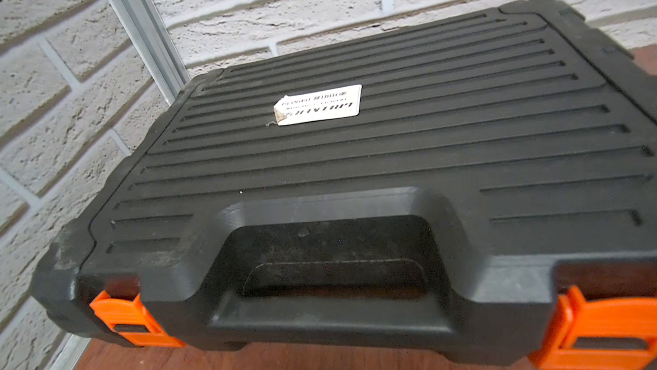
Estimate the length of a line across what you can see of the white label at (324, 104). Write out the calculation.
True size: about 6.3 cm
Edge pixels: (275, 113), (359, 99)
Size in pixels = sqrt((359 - 275)^2 + (113 - 99)^2) = 85 px
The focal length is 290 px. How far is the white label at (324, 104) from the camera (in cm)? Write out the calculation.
Distance = focal length * true size / size in pixels = 290 * 6.3 / 85 = 21.5 cm
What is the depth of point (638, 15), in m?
0.30
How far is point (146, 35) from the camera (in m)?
0.37
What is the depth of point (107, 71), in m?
0.33
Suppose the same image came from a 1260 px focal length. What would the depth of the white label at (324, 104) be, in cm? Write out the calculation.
Distance = focal length * true size / size in pixels = 1260 * 6.3 / 85 = 93.4 cm
